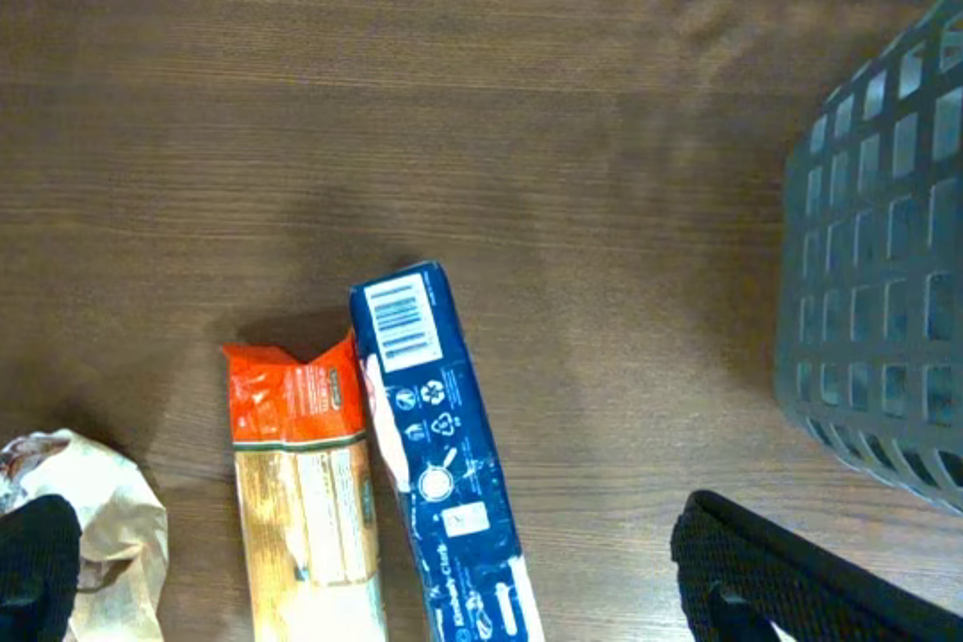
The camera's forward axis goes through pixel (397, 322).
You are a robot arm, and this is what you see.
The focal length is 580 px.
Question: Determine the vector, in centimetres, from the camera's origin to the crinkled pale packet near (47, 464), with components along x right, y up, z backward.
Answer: (-20.1, -8.2, -33.1)

